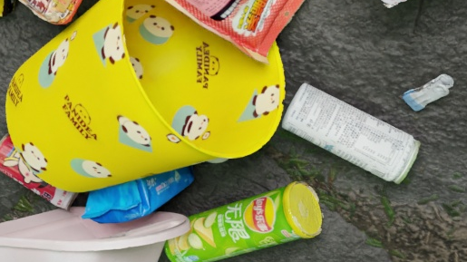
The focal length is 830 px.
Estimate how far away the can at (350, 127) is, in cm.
94.3
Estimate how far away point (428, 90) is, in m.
0.886
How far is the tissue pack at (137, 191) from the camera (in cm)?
106.6
